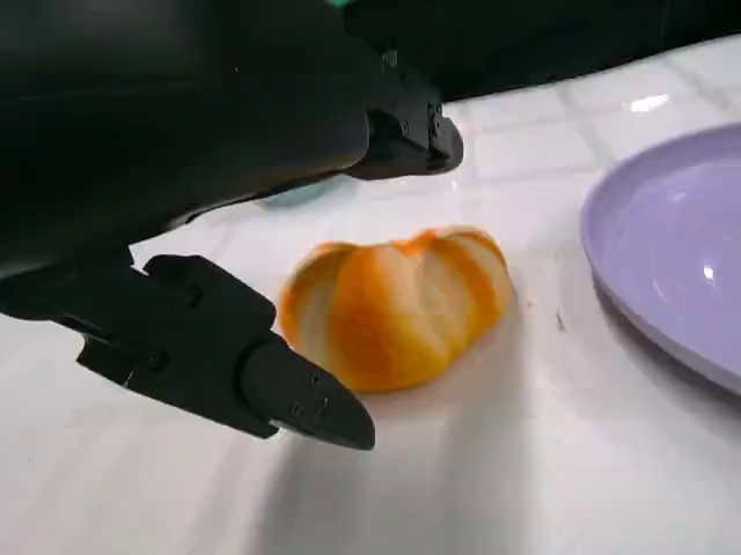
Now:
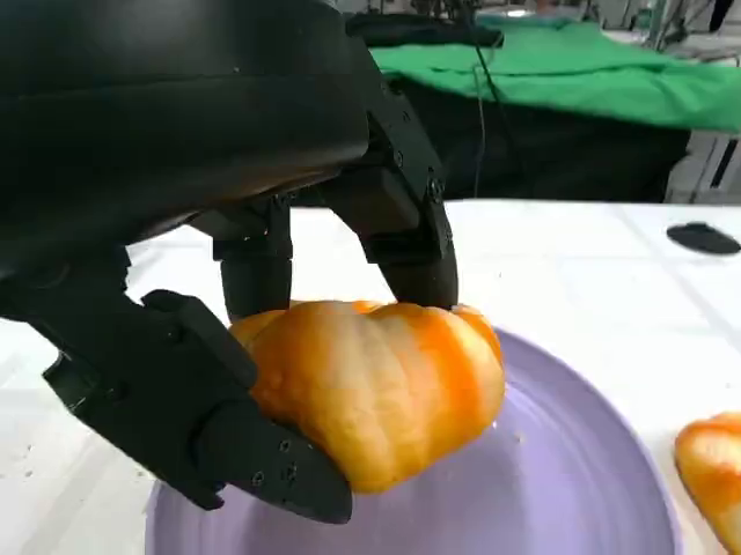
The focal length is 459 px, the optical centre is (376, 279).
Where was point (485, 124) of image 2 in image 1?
out of view
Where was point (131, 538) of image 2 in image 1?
[572, 358]
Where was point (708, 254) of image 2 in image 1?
out of view
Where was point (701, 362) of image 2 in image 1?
out of view
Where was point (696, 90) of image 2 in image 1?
out of view
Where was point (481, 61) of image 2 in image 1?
out of view
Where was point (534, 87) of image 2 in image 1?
out of view
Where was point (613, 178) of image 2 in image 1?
out of view
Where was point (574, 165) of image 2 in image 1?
out of view
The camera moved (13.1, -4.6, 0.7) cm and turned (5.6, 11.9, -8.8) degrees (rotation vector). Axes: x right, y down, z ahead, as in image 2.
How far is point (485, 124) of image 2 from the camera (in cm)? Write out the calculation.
Same point in image 1: out of view, so can't triangulate
Depth ≈ 61.2 cm
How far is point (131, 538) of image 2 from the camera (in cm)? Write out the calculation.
Same point in image 1: (572, 358)
Lens distortion: small
Corrected for the turn = (572, 358) rotated by (-5.6, -11.9, 8.8) degrees = (454, 420)
Shift in x = 454 - 131 = 323 px
Pixels from centre = 454 - 376 = 78 px
Depth = (focal length · move right - pixels from centre · move ahead) / shift = (459 · 13.1 - 78 · 0.7) / 323 = (6012.9 - 54.6) / 323 = 5958.3 / 323 = 18.4 cm
